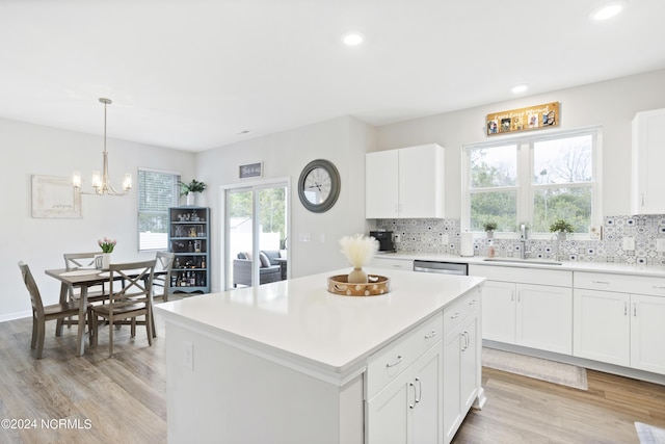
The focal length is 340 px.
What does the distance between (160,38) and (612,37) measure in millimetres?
3433

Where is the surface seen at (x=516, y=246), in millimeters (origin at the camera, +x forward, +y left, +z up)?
(3842, -2101, -284)

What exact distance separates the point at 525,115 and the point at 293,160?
300 cm

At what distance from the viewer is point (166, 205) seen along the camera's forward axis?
630cm

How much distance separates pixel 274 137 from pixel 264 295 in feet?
12.5

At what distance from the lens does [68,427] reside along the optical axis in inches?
84.7

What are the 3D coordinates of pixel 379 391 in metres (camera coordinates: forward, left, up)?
(1.18, -0.17, -0.59)

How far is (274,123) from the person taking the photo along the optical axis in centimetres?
474

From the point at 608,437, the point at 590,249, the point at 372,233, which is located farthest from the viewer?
the point at 372,233

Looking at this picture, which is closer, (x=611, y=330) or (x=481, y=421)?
(x=481, y=421)

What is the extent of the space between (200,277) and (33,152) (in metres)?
3.07

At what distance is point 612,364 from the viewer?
2.90 metres

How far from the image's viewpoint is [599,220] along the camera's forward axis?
3.42 metres

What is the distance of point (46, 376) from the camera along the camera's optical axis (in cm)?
281

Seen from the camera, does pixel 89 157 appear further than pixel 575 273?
Yes

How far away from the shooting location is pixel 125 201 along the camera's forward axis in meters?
5.66

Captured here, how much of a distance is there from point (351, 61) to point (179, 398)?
2749 millimetres

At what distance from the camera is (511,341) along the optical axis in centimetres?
335

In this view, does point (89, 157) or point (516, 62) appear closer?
point (516, 62)

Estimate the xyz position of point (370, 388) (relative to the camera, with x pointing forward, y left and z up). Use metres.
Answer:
(1.12, -0.13, -0.55)

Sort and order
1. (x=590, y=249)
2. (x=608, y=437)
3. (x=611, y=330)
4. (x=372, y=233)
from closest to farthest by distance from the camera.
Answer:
(x=608, y=437)
(x=611, y=330)
(x=590, y=249)
(x=372, y=233)

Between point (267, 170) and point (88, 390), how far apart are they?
11.7 ft

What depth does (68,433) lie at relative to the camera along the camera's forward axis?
2100 millimetres
